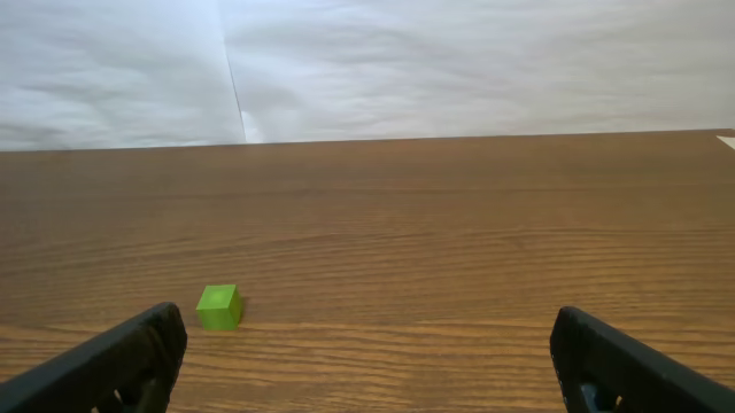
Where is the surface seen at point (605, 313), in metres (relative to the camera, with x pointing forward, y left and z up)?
(0.310, -0.199, -0.086)

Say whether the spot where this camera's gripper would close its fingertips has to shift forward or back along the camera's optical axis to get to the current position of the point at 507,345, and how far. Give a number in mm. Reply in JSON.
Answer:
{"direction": "forward", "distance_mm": 190}

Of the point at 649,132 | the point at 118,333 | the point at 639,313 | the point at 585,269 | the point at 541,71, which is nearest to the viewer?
the point at 118,333

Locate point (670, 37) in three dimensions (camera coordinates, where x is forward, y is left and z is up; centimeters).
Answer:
(53.6, -43.6, 24.9)

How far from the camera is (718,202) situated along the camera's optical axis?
437mm

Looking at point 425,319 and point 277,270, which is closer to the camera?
point 425,319

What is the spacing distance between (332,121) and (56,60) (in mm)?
439

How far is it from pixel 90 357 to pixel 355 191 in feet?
1.420

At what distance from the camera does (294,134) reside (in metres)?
0.641

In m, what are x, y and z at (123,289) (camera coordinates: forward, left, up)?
(0.363, 0.235, -0.077)

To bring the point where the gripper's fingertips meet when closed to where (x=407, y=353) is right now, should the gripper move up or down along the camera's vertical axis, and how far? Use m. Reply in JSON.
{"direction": "down", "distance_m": 0.080}

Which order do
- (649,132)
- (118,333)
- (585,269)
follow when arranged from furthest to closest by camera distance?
(649,132) > (585,269) > (118,333)

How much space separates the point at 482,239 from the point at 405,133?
28.7cm

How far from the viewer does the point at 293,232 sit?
0.429m

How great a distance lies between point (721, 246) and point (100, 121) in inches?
34.38

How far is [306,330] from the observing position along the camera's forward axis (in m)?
0.311

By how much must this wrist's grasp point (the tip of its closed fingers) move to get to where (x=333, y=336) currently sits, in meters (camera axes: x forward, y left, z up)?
(0.206, 0.026, -0.072)

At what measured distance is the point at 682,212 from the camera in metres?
0.423

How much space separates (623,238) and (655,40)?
1.133 ft

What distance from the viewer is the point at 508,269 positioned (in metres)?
0.361

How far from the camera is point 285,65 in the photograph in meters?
0.578

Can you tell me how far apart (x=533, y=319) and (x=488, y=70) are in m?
0.404

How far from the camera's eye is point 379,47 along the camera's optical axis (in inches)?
21.98

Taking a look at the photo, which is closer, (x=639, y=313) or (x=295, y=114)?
(x=639, y=313)

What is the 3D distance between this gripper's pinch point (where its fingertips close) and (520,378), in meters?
0.219

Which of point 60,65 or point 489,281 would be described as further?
point 60,65

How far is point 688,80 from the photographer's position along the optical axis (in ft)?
1.867
